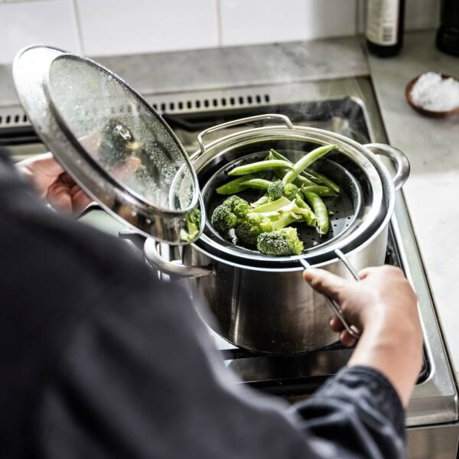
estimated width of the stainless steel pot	10.1 in
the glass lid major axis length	9.7 in
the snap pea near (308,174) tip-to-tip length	3.6 in
